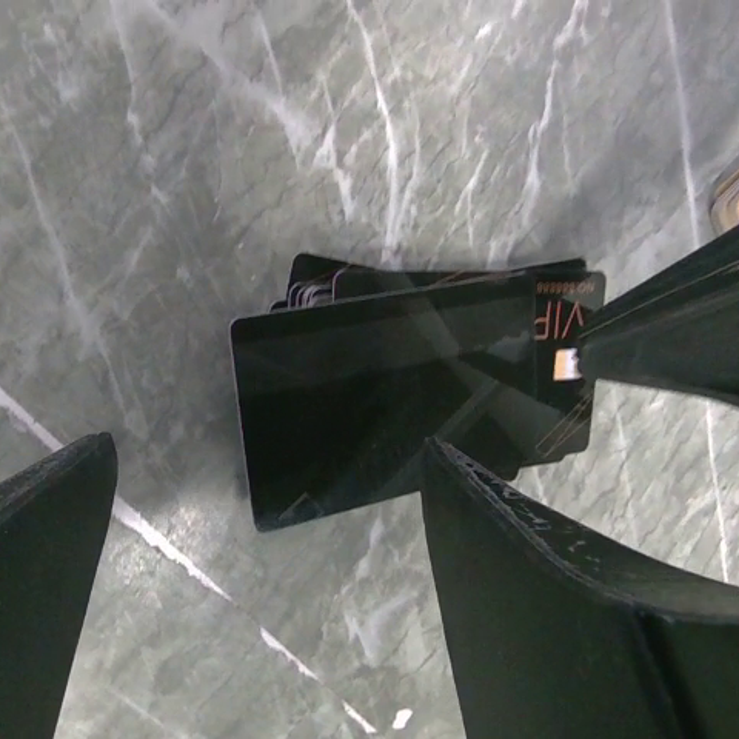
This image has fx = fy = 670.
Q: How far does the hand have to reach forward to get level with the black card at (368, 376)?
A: approximately 23 mm
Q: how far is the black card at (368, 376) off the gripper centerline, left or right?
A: right by 25 mm
